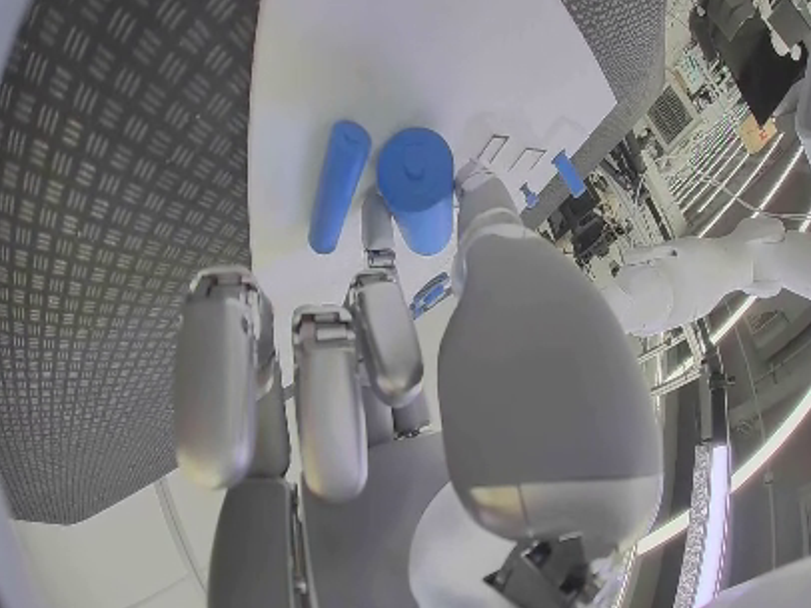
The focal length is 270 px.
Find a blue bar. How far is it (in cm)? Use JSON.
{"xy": [336, 187], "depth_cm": 8.9}
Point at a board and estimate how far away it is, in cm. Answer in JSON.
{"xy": [368, 19], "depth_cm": 6.4}
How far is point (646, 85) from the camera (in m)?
0.33
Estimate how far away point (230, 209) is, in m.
0.08
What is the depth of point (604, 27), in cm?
13.6
